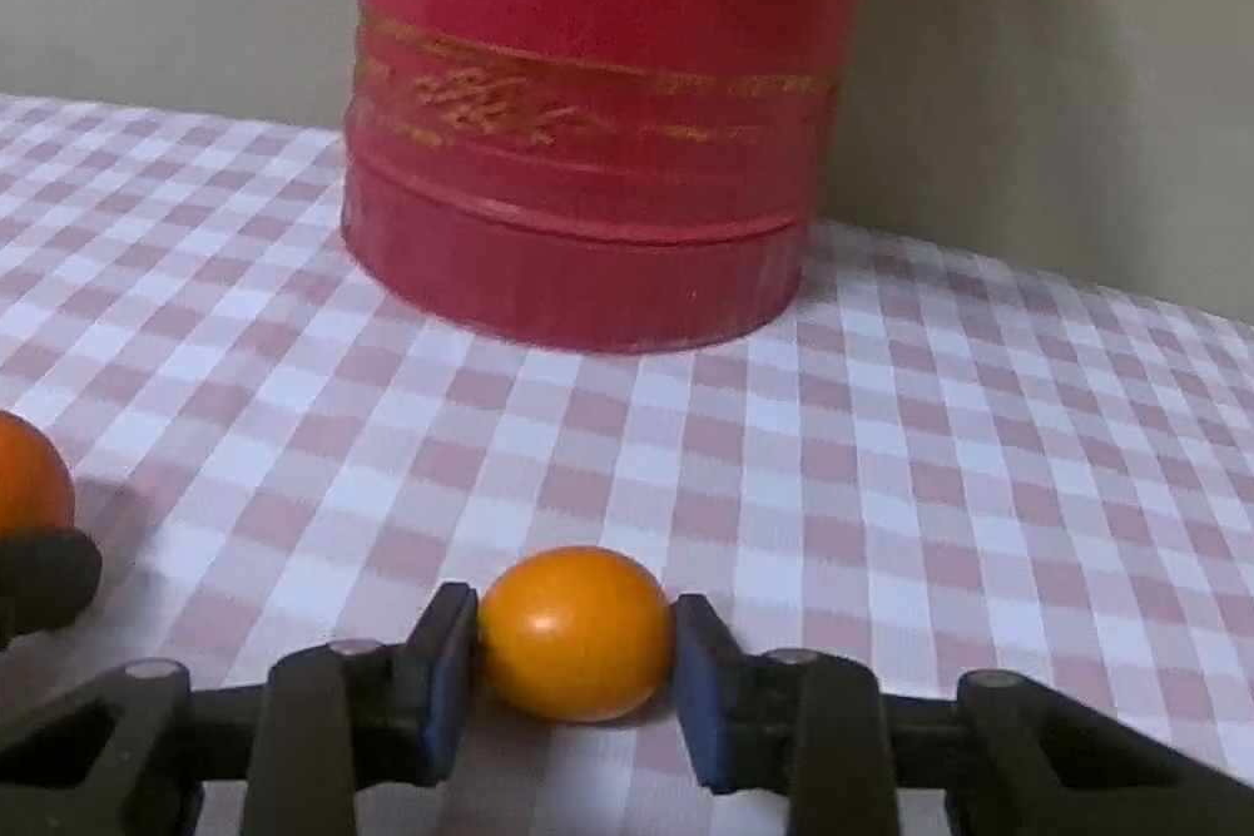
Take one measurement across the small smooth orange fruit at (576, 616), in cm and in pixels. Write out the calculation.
Physical size ≈ 2.7 cm
Endpoints: (576, 547), (576, 725)
Size in pixels = 725 - 547 = 178 px
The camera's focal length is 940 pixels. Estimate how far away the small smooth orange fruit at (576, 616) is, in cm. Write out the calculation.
Distance = focal length × physical size / size in pixels = 940 × 2.7 / 178 = 14.3 cm
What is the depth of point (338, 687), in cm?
9.1
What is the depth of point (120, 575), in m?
0.169
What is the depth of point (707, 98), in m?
0.222
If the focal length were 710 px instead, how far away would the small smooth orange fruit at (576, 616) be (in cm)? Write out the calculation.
Distance = focal length × physical size / size in pixels = 710 × 2.7 / 178 = 10.8 cm
